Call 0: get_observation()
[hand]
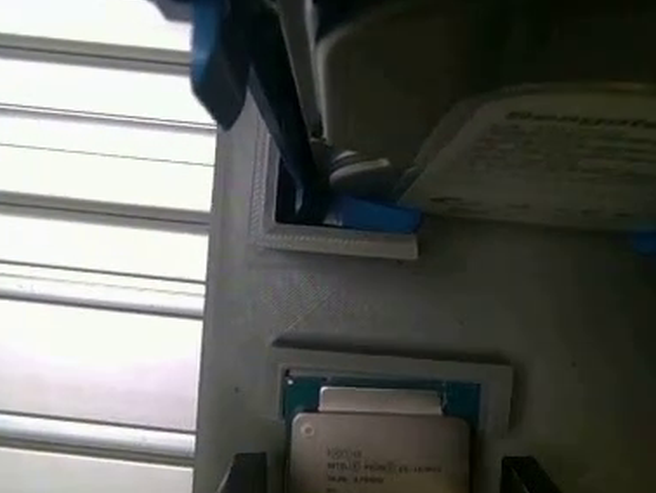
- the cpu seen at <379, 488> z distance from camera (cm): 15.4
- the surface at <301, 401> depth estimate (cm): 15.9
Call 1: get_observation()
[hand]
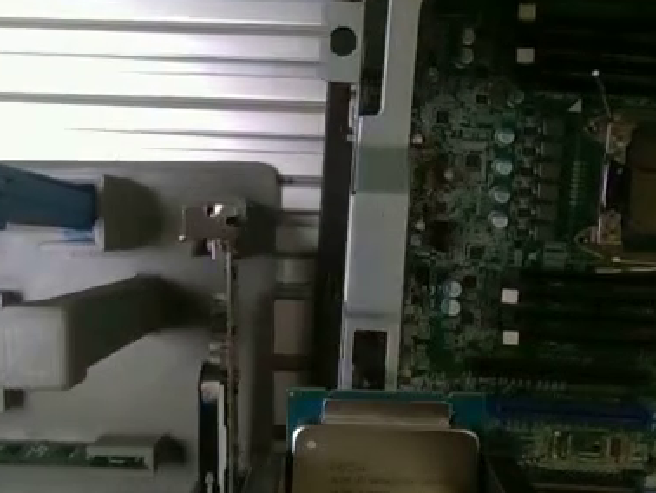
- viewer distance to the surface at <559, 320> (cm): 34.7
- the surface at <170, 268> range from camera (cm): 36.5
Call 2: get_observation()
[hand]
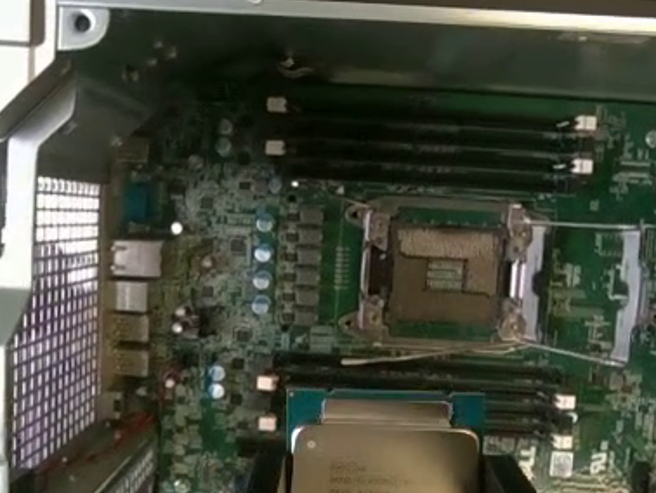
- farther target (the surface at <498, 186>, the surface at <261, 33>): surface at <498, 186>
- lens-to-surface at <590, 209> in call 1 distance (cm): 34.8
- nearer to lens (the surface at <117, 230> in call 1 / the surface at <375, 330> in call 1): surface at <375, 330> in call 1
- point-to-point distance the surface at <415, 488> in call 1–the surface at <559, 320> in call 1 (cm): 22.8
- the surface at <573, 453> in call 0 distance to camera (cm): 16.8
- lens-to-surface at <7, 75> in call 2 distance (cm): 20.3
